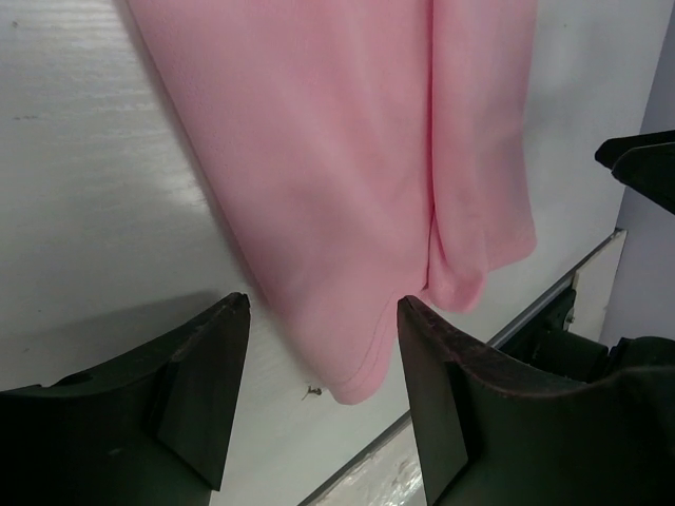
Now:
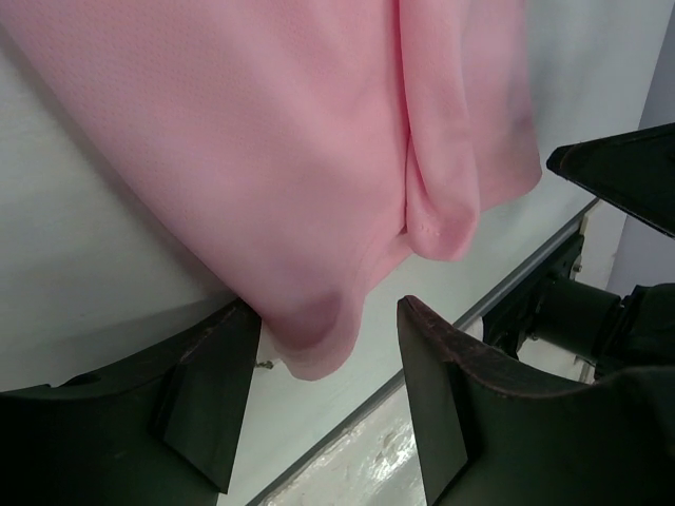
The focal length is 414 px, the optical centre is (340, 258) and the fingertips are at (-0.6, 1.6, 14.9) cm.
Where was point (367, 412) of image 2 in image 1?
[387, 440]
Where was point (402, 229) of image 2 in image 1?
[424, 285]
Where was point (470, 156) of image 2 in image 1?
[481, 230]
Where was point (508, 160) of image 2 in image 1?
[510, 233]
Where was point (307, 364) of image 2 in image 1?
[346, 390]
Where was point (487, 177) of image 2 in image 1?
[493, 246]
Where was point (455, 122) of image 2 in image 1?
[469, 205]
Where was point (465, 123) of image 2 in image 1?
[477, 206]
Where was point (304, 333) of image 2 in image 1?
[344, 364]
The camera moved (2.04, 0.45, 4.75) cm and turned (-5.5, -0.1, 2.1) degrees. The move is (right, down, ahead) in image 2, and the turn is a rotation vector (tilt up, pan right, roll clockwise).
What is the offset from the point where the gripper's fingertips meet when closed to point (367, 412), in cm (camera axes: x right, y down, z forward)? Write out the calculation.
Same point in image 1: (387, 440)
Lens distortion: small
Corrected for the turn = (387, 440) rotated by (5.5, 0.1, -2.1) degrees = (392, 393)
Parallax in x = 392 - 367 = 25 px
Pixels from centre = 392 - 340 = 52 px
Depth = (focal length * move right - pixels from centre * move ahead) / parallax = (414 * 2.04 - 52 * 4.75) / 25 = (844.56 - 247) / 25 = 597.56 / 25 = 23.9 cm
Right of the camera = (x - centre x) * depth / focal length = (367 - 340) * 23.9 / 414 = 1.6 cm
Down from the camera = (y - centre y) * depth / focal length = (412 - 258) * 23.9 / 414 = 8.9 cm
Offset = (right, down, depth) - fingertips = (1.6, 8.9, 23.9) - (-0.6, 1.6, 14.9) = (2.2, 7.3, 9.0) cm
Is that point where the fingertips would close? no
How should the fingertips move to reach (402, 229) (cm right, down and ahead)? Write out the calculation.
Same point in image 1: (424, 285)
Lens distortion: small
Corrected for the turn = (424, 285) rotated by (5.5, 0.1, -2.1) degrees = (425, 242)
Parallax in x = 425 - 402 = 23 px
Pixels from centre = 425 - 340 = 85 px
Depth = (focal length * move right - pixels from centre * move ahead) / parallax = (414 * 2.04 - 85 * 4.75) / 23 = (844.56 - 403.75) / 23 = 440.81 / 23 = 19.2 cm
Right of the camera = (x - centre x) * depth / focal length = (402 - 340) * 19.2 / 414 = 2.9 cm
Down from the camera = (y - centre y) * depth / focal length = (229 - 258) * 19.2 / 414 = -1.3 cm
Offset = (right, down, depth) - fingertips = (2.9, -1.3, 19.2) - (-0.6, 1.6, 14.9) = (3.5, -2.9, 4.3) cm
Is that point where the fingertips would close? no
